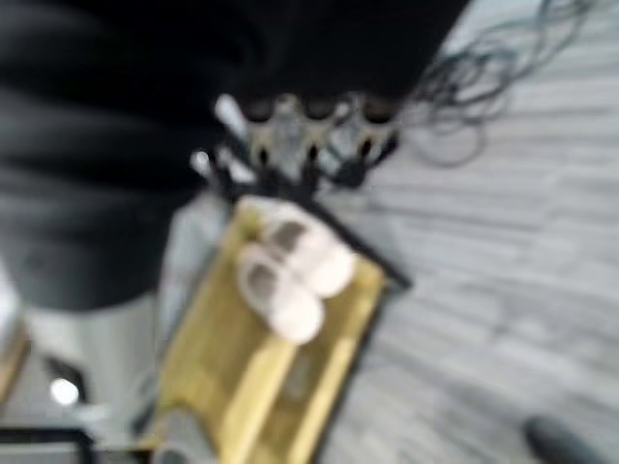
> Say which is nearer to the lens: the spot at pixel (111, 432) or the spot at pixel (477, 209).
spot at pixel (111, 432)
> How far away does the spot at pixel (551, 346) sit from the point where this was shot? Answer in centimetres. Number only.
50.3
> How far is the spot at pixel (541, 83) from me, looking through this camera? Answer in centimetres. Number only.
68.1
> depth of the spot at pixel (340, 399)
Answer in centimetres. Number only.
68.3
